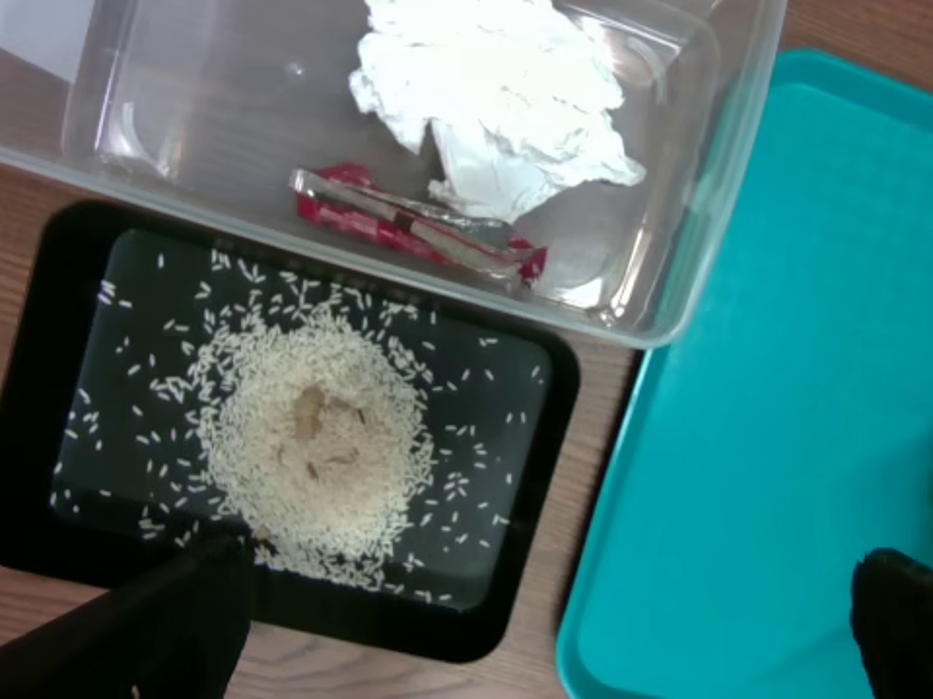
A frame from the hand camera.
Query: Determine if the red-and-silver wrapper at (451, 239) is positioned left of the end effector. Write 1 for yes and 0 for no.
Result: 1
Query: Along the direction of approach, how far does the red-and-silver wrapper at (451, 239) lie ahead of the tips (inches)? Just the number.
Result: 8.7
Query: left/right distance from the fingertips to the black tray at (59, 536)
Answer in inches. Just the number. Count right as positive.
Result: -10.7
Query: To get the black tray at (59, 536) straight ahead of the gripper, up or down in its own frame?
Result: down
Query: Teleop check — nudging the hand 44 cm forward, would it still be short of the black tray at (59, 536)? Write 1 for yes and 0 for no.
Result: 0
